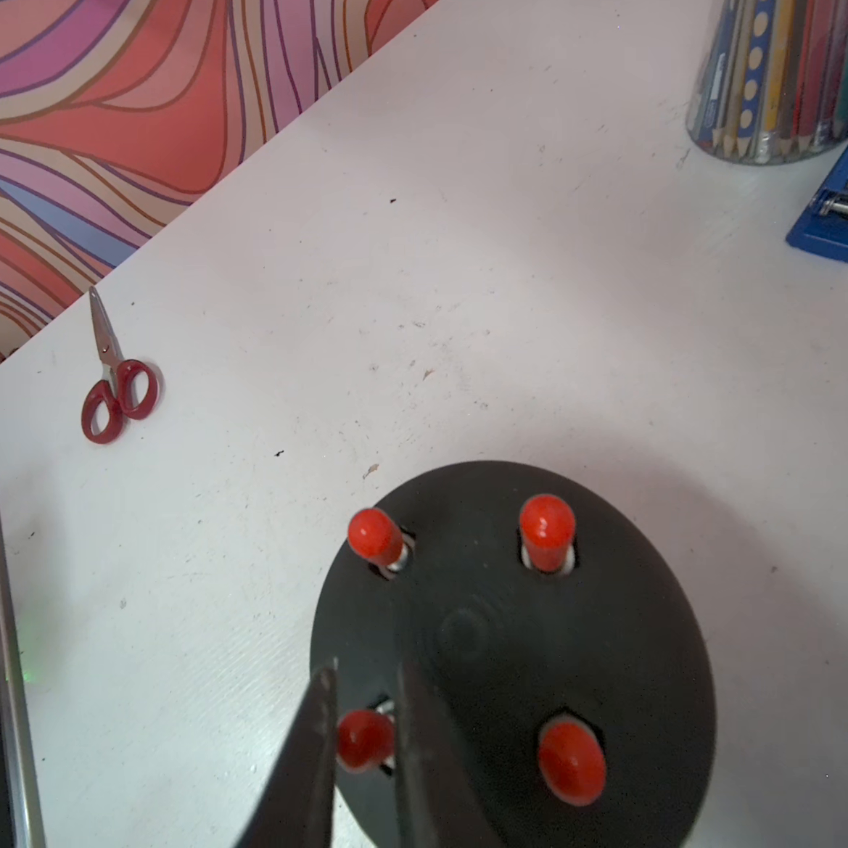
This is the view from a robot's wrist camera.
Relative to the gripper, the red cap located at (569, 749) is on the right.
